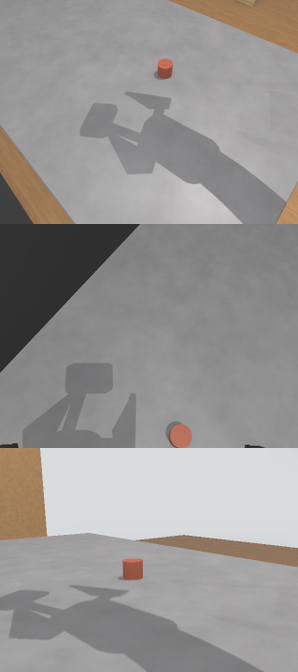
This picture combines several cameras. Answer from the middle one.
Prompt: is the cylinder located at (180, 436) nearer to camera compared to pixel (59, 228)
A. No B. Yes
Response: B

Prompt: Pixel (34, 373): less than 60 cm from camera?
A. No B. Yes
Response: B

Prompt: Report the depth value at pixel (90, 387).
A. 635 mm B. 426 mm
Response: B

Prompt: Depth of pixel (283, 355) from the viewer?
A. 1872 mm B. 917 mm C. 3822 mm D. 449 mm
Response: D

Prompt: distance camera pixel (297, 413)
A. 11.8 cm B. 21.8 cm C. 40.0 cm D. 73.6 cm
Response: C

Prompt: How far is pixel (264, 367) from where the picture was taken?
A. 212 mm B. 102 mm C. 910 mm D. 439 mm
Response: D

